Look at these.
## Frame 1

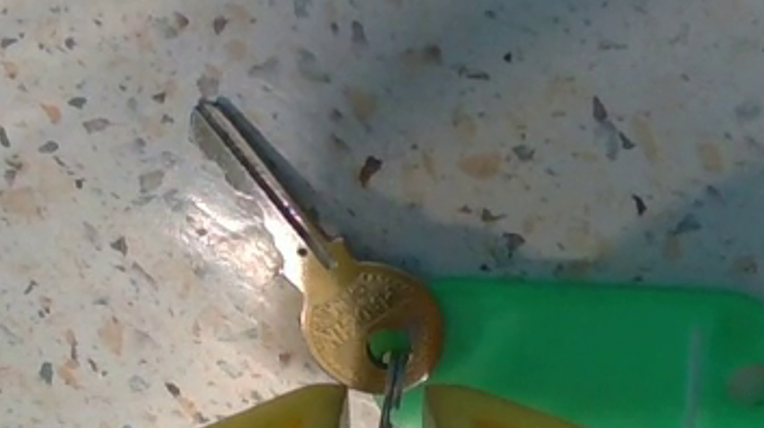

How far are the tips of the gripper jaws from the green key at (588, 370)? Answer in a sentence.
The gap between the jaw tips and the green key at (588, 370) is about 2.3 cm.
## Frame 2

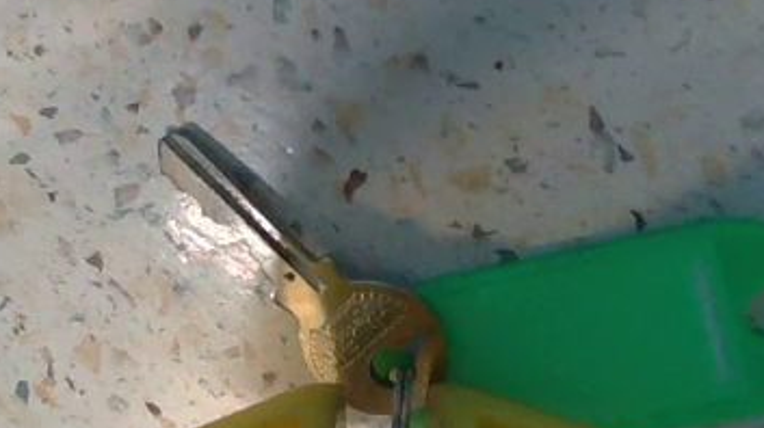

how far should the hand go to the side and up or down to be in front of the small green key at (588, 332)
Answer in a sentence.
For the TCP to aim directly at the small green key at (588, 332), the required in-plane correction is 2.1 cm to the right and 1.3 cm up.
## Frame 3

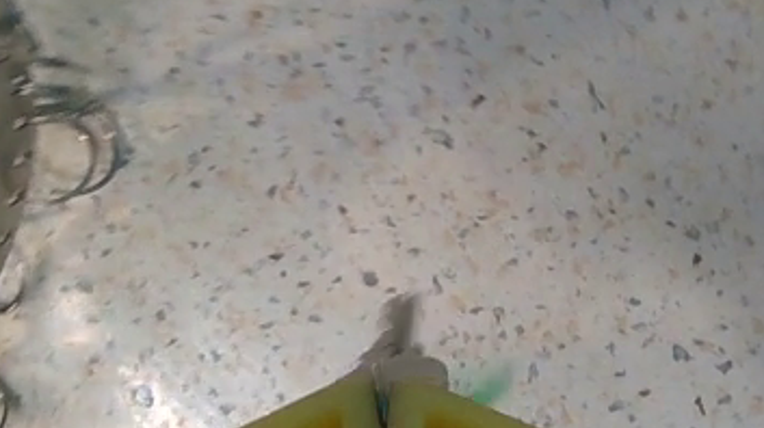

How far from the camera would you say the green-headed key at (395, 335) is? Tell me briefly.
The depth of the green-headed key at (395, 335) is 19.6 cm.
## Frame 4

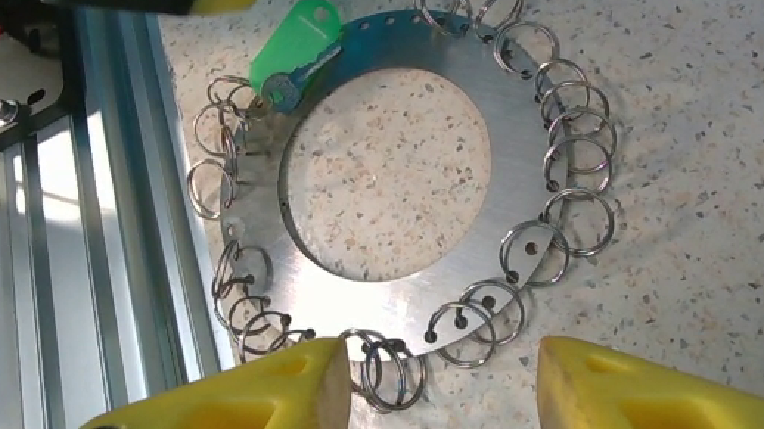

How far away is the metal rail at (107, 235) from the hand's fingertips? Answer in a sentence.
The metal rail at (107, 235) sits 21.6 cm from the gripper's fingertips.
